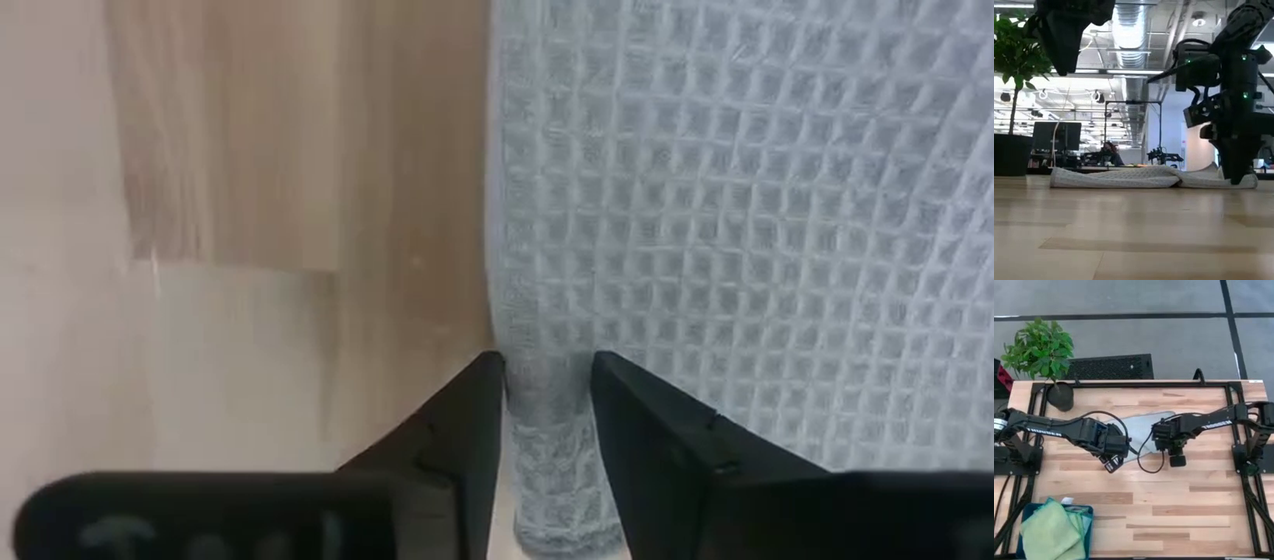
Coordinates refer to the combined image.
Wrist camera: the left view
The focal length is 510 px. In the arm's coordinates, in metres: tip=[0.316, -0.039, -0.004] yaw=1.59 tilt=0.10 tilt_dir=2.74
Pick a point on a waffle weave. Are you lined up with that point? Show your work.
Waffle weave: at (730, 218)
Spot straight below the gripper: (546, 368)
Gap right in the image ≈ 0.039 m
Gap up in the image ≈ 0.032 m
Image right, in the arm's axes = (cos(yaw), sin(yaw)) = (cos(1.59), sin(1.59)) = (-0.019, 1.000)
Image up, in the arm's axes = (-sin(yaw), cos(yaw)) = (-1.000, -0.019)
Move = gap right × image right + gap up × image up = 0.039 × (-0.019, 1.000) + 0.032 × (-1.000, -0.019) = (-0.033, 0.038) m
New position = tip + move = (0.316, -0.039) + (-0.033, 0.038) = (0.283, -0.001) m
Distance to move = √((-0.033)² + 0.038²) = 0.050 m
Lined up (within 0.02 m)? 0.050 ≥ 0.02, so no
